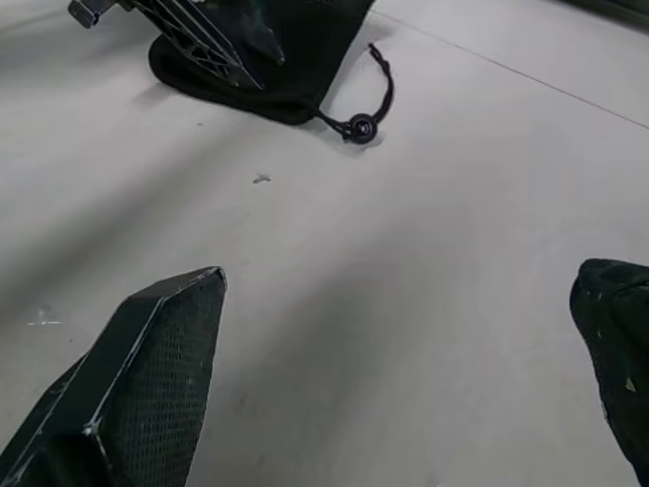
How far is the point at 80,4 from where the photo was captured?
0.797ft

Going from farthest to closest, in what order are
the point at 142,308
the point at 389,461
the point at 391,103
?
1. the point at 391,103
2. the point at 389,461
3. the point at 142,308

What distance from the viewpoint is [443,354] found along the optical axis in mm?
187

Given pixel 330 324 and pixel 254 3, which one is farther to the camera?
pixel 254 3

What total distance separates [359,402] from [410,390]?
1.8 cm

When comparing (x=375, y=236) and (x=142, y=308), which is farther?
(x=375, y=236)

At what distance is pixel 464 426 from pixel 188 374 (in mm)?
115

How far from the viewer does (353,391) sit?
0.174 meters

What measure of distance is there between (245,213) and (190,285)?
0.142 metres

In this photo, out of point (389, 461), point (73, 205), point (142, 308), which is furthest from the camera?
point (73, 205)

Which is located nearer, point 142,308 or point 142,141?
point 142,308

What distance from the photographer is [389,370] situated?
0.181m

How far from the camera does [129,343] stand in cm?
6.9

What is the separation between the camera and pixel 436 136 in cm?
28.1

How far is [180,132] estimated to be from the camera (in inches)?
10.18

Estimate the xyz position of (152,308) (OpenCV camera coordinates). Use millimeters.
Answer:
(-24, 9, 75)

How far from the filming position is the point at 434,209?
0.791ft

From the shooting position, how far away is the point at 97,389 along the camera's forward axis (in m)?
0.063

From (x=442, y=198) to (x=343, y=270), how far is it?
0.224ft

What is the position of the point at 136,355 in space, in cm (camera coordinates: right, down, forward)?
(-2.4, 1.4, 6.7)

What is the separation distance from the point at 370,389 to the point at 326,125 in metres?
0.150

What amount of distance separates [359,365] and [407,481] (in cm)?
4.1

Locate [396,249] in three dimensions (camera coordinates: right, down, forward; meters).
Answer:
(0.031, 0.003, 0.222)
